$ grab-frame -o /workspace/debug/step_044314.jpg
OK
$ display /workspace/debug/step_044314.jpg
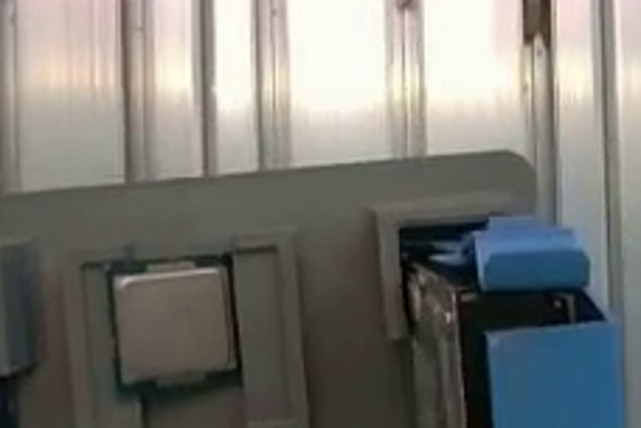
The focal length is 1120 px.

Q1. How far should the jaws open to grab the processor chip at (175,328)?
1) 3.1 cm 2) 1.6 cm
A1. 1

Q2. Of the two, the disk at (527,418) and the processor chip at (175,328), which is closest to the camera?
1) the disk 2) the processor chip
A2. 1

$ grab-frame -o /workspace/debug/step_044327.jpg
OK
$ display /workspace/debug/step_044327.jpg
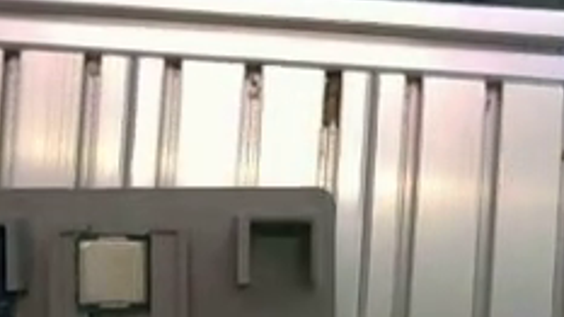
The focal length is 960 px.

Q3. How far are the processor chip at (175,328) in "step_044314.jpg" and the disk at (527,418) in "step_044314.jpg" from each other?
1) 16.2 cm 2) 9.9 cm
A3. 1

